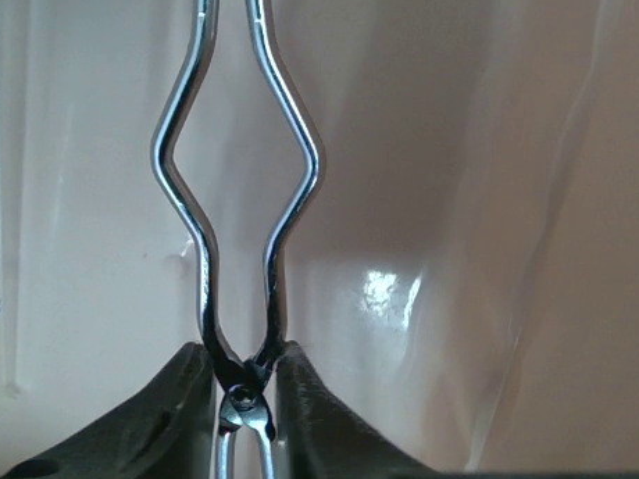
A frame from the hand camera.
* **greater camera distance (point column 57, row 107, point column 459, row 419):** Point column 459, row 419
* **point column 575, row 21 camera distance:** 147 mm
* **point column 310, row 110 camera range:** 156 mm
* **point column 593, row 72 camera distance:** 151 mm
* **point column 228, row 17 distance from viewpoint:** 150 mm
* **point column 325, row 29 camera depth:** 149 mm
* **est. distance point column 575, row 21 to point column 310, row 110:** 66 mm
